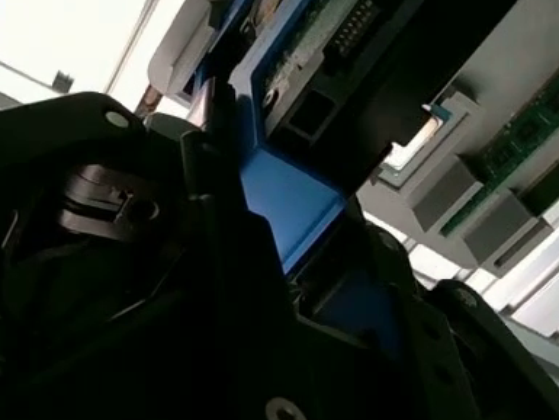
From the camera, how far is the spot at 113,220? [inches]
That's 4.2 inches.
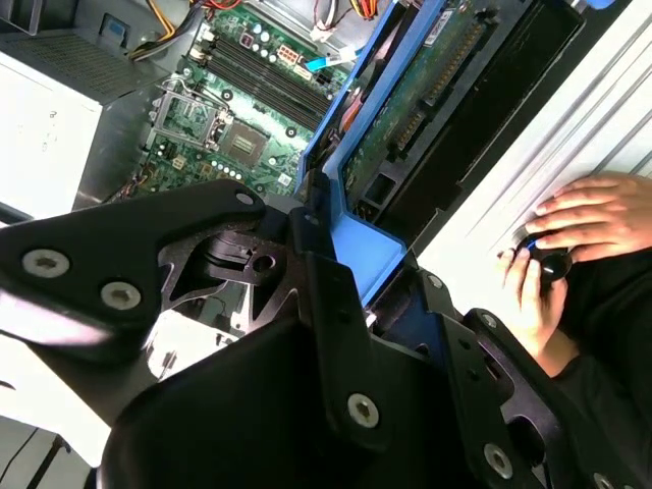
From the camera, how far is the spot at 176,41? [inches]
That's 15.4 inches.
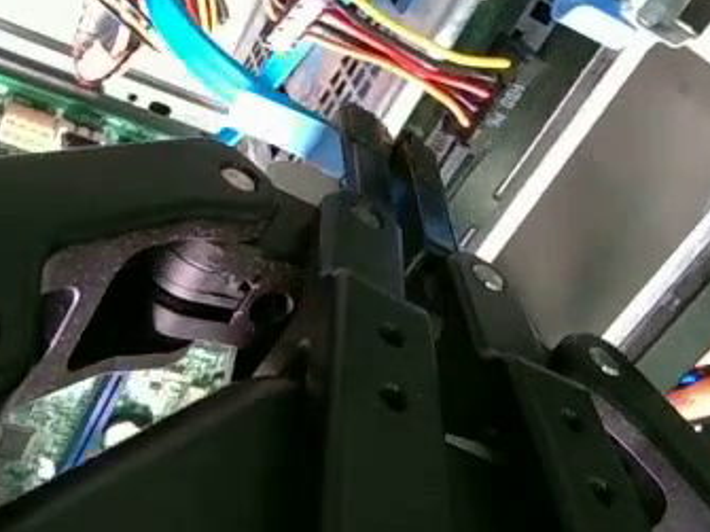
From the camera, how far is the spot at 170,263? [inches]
That's 4.2 inches.
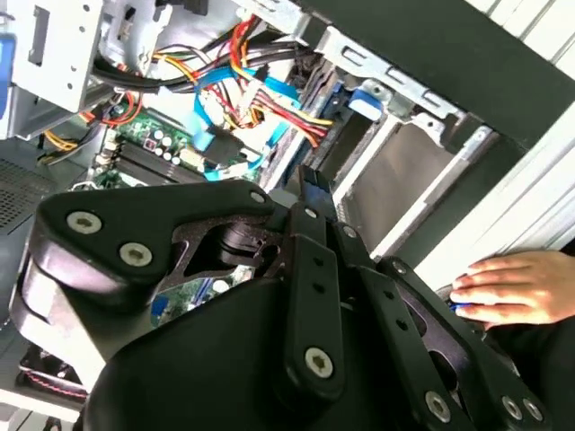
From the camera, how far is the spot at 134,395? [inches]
That's 2.1 inches.
